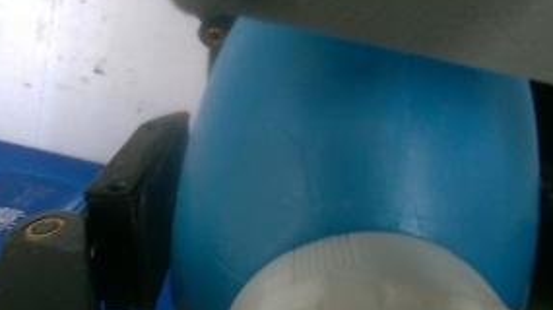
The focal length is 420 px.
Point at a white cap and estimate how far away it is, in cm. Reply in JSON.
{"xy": [367, 287], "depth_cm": 5.5}
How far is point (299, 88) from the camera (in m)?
0.072
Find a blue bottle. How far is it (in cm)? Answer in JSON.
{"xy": [356, 138], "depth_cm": 6.8}
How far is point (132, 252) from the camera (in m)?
0.078
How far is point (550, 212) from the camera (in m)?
0.078
